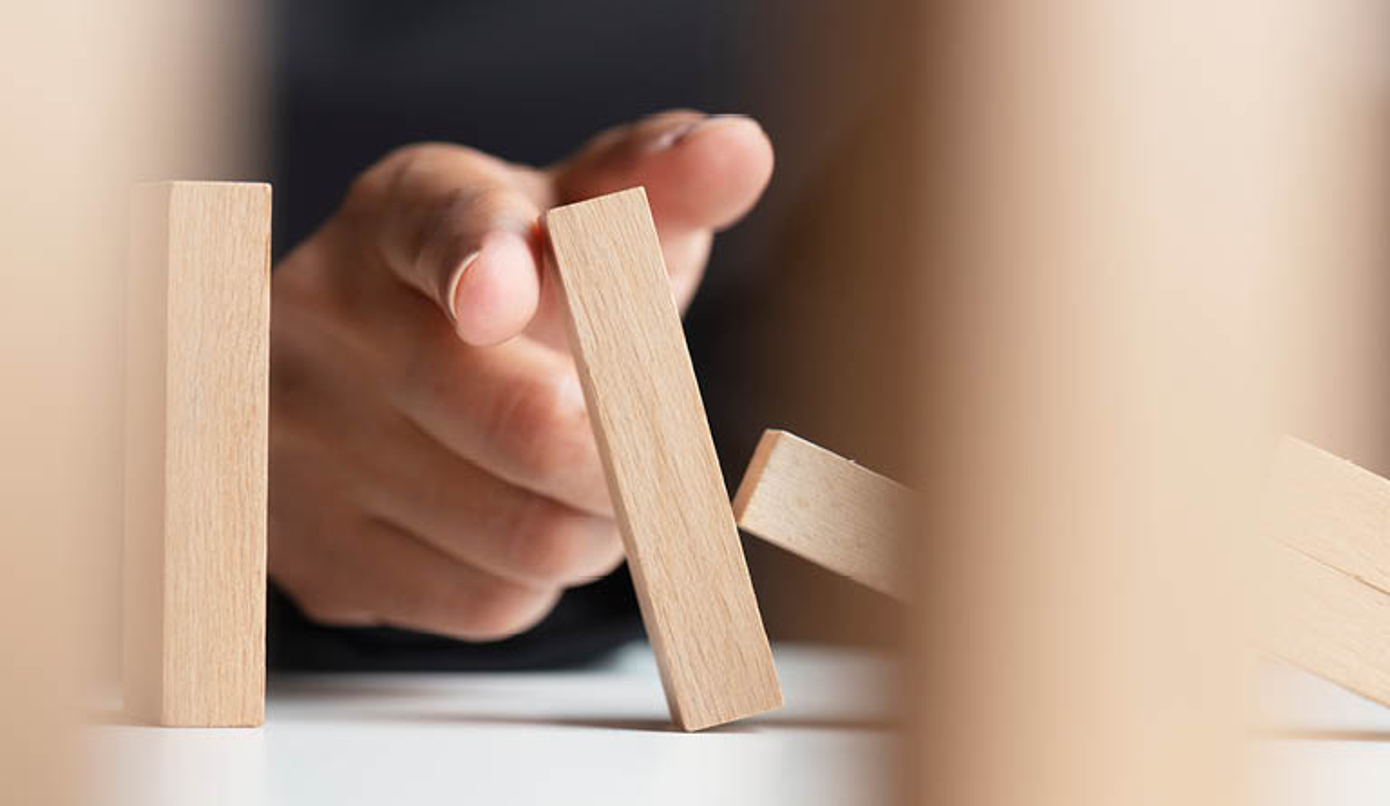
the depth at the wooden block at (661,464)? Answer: About 30.6cm.
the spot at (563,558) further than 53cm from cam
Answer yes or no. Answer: No
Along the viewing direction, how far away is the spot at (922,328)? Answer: 17.6cm, roughly.
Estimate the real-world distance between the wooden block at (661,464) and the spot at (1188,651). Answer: It's about 13.5cm.
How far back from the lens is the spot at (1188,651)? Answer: 17.9cm from the camera.
